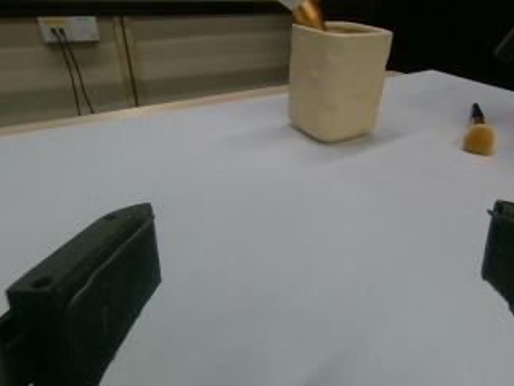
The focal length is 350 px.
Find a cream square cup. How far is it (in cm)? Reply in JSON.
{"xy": [339, 57], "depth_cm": 31.8}
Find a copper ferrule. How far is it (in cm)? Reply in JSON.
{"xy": [307, 20], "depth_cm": 34.2}
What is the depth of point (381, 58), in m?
0.34
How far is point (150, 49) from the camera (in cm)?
137.5
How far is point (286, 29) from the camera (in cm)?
172.6
